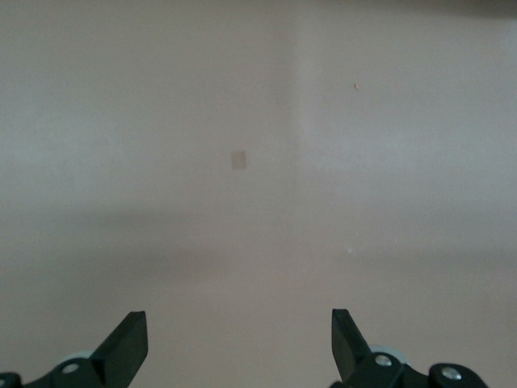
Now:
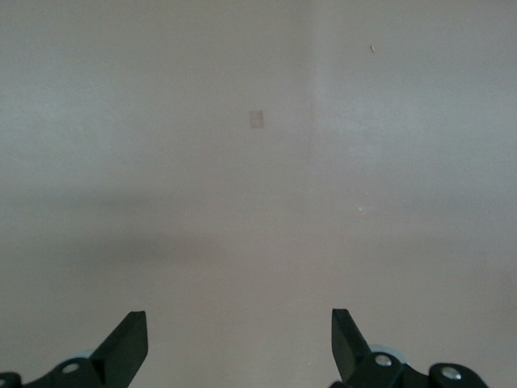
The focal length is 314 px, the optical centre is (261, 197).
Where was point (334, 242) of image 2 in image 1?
[324, 286]
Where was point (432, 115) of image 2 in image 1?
[421, 152]
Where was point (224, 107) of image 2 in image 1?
[205, 148]
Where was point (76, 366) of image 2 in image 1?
on the gripper
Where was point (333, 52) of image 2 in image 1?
[316, 91]
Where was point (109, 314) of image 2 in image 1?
hidden
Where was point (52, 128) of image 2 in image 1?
[28, 172]
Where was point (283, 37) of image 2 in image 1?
[265, 77]
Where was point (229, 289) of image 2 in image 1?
[214, 338]
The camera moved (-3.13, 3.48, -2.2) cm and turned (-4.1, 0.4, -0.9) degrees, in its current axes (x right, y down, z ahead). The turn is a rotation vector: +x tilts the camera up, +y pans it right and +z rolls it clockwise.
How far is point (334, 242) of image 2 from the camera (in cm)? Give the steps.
Match in image 1: (324, 286)
Lens distortion: small
With the camera's turn undone = (324, 286) rotated by (4.1, -0.4, 0.9) degrees = (319, 263)
Parallax in y = 263 - 242 = 21 px
Pixels from centre = 263 - 197 = 66 px
Depth = (focal length * move down - pixels from centre * move ahead) / parallax = (314 * 3.48 - 66 * (-2.2)) / 21 = (1092.72 - (-145.2)) / 21 = 1237.92 / 21 = 58.9 cm
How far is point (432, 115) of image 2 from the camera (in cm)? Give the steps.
Match in image 1: (421, 152)
Lens distortion: small
With the camera's turn undone = (421, 152) rotated by (4.1, -0.4, 0.9) degrees = (421, 132)
Parallax in y = 132 - 115 = 17 px
Pixels from centre = 132 - 197 = -65 px
Depth = (focal length * move down - pixels from centre * move ahead) / parallax = (314 * 3.48 - (-65) * (-2.2)) / 17 = (1092.72 - 143) / 17 = 949.72 / 17 = 55.9 cm
